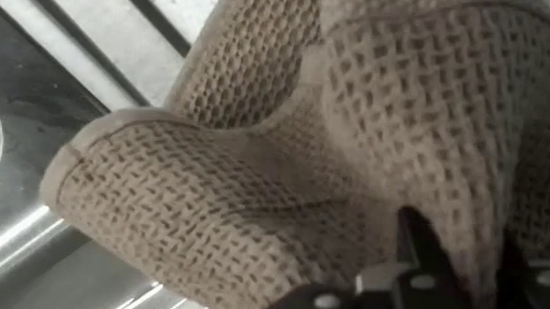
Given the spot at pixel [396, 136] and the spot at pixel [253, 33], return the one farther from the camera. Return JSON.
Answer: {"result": "spot at pixel [253, 33]"}
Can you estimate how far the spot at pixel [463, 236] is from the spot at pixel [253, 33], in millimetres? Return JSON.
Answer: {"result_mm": 132}
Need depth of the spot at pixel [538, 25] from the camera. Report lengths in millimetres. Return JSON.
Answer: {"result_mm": 157}
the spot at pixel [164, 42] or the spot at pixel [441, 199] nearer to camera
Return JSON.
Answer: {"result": "spot at pixel [441, 199]"}
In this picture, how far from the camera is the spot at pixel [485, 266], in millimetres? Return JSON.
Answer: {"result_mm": 134}
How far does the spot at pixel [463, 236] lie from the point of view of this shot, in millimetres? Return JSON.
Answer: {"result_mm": 137}
